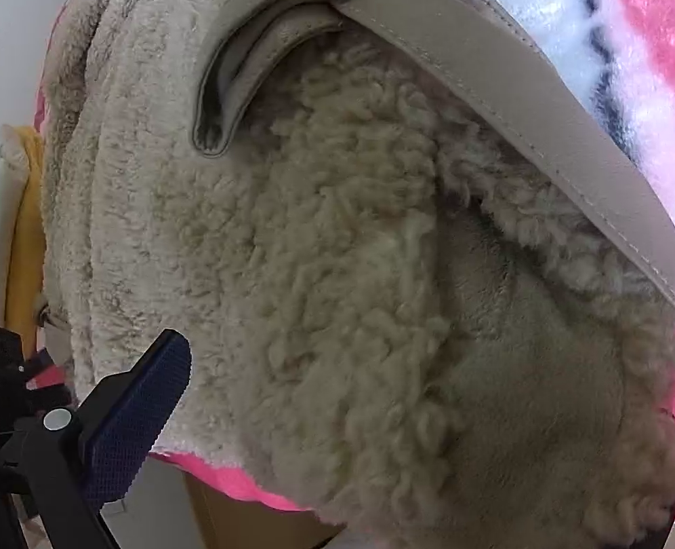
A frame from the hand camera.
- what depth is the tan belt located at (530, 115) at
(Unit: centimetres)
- 6.4 centimetres.
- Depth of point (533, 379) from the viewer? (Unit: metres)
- 0.072 metres.
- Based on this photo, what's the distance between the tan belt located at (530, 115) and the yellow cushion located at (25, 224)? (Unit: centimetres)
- 80.9 centimetres.
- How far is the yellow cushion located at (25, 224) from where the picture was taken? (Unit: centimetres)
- 60.2 centimetres.
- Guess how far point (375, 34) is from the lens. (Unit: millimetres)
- 77 millimetres.
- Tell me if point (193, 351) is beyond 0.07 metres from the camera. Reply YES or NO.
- YES.
